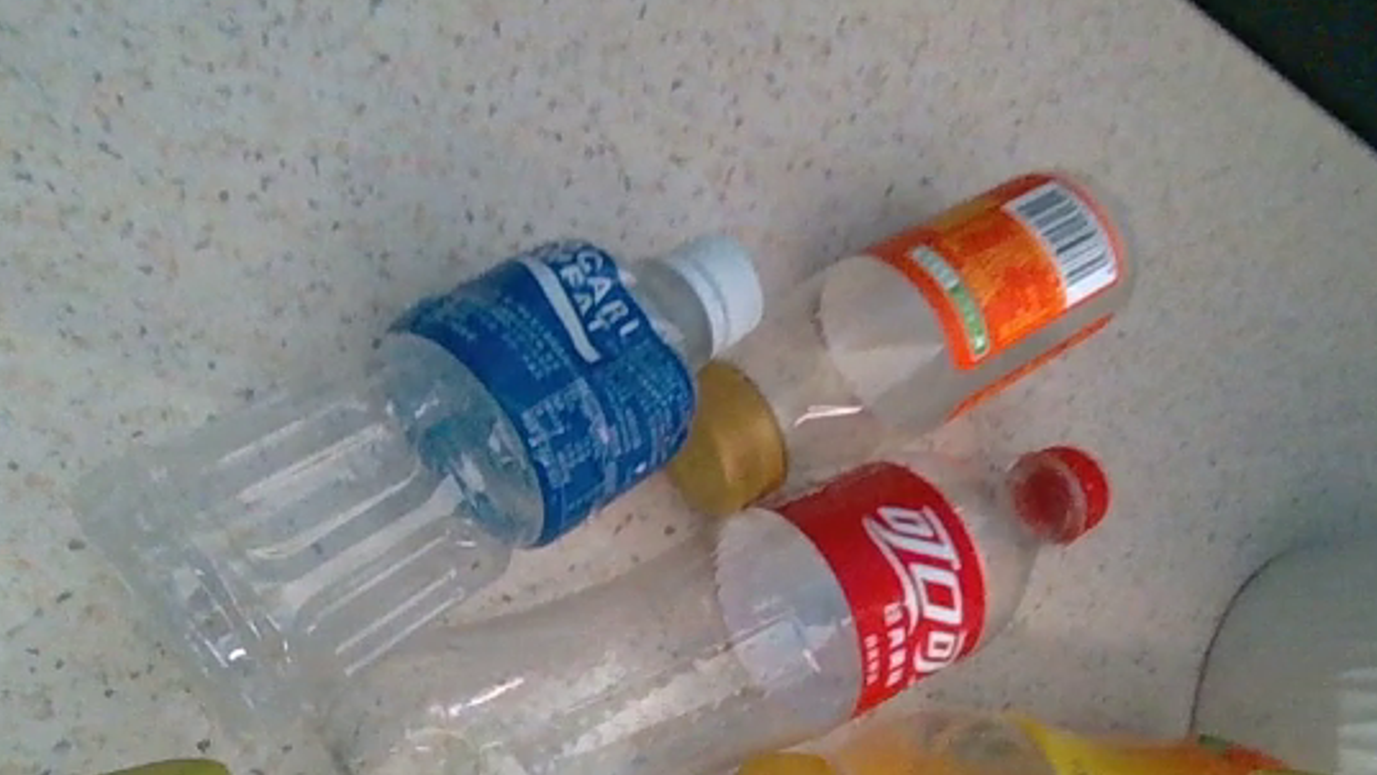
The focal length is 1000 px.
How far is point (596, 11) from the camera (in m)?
0.30
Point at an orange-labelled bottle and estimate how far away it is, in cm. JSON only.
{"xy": [1001, 273], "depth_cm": 28.6}
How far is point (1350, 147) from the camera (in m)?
0.52
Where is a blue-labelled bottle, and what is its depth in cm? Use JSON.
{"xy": [542, 386], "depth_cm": 20.8}
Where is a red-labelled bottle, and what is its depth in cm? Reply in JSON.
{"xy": [885, 591], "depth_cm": 24.6}
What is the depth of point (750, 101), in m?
0.33
